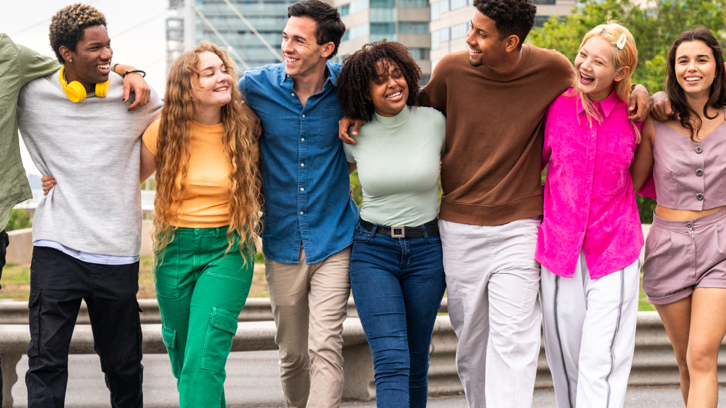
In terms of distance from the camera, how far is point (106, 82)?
5643 mm

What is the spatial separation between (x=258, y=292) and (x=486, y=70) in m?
16.1

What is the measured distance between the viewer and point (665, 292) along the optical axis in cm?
532

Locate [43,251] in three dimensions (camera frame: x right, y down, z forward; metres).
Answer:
(-1.47, 0.22, 5.54)

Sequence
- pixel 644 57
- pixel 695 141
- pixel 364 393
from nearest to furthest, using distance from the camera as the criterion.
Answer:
pixel 695 141
pixel 364 393
pixel 644 57

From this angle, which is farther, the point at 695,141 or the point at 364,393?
the point at 364,393

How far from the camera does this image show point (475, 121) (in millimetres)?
5462

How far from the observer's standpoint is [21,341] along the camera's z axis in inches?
306

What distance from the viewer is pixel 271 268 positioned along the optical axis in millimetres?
5672

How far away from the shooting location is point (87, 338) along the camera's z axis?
7.98m

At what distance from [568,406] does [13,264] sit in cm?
3432

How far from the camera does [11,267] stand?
35.4 metres

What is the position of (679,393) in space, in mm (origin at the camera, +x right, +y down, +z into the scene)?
(2273, 1363, 8205)

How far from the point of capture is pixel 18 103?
18.8 ft

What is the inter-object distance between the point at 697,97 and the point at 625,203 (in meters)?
0.61

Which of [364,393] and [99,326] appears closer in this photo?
[99,326]

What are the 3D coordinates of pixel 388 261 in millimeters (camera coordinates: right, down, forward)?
(121, 268, 5421)

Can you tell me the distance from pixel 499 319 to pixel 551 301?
26cm

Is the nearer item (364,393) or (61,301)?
(61,301)

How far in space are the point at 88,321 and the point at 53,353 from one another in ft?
13.2

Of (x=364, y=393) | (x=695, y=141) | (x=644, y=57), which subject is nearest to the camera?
(x=695, y=141)

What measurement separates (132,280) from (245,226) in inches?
25.3

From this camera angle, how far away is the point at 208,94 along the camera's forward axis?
17.9 feet
